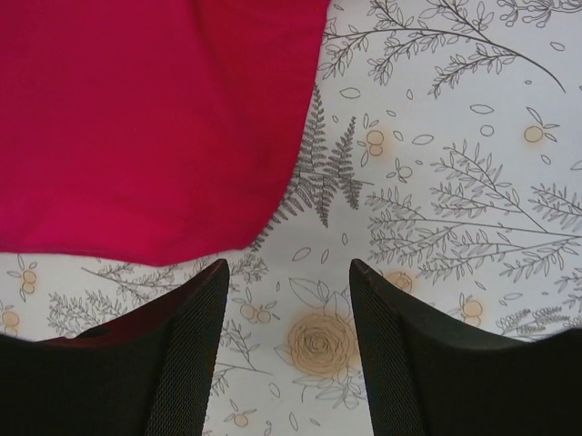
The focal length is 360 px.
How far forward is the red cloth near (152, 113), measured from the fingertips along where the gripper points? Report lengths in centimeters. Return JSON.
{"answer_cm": 9.0}

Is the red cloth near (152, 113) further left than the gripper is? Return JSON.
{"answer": true}

